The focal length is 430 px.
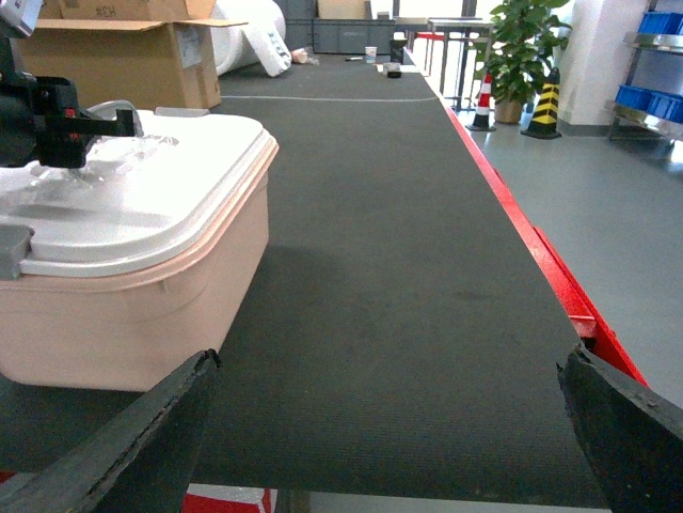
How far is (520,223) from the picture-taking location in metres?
0.665

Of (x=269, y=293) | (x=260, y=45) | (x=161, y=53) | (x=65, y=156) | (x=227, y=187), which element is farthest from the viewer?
(x=260, y=45)

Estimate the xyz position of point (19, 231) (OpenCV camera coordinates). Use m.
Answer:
(-0.206, -0.022, 0.265)

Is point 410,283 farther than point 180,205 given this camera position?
Yes

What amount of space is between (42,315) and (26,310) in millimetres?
10

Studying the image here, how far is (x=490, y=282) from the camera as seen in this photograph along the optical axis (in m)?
0.521

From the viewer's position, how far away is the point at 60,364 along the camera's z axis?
336mm

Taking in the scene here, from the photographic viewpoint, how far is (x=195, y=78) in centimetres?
123.9

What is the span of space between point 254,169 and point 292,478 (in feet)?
0.926

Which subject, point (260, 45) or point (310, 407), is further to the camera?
point (260, 45)

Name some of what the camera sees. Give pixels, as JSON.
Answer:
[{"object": "brown cardboard box", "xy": [118, 59]}]

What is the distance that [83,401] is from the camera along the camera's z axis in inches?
14.31

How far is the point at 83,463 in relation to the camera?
68mm

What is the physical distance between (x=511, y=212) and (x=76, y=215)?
0.621 meters

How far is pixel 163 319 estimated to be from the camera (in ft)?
0.995

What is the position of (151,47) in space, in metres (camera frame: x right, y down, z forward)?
(-0.523, -0.577, 1.116)

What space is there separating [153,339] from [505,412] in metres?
0.289

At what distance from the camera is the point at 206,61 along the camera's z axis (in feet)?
4.267
